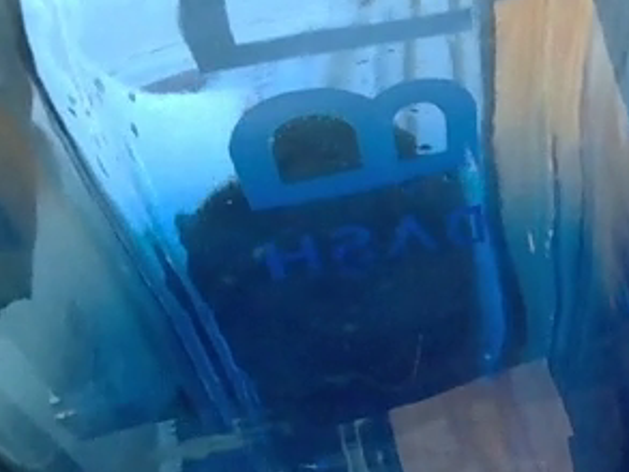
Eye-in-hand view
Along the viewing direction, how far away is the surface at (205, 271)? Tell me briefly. Estimated at 72 mm.
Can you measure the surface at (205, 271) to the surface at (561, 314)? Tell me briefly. approx 30 mm
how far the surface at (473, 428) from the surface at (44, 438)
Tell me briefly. My estimate is 38 mm.
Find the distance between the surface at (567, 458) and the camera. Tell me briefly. I'd estimate 89 mm.
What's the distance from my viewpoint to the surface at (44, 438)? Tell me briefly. Roughly 82 mm.
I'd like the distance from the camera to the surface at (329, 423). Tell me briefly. Maybe 84 mm.
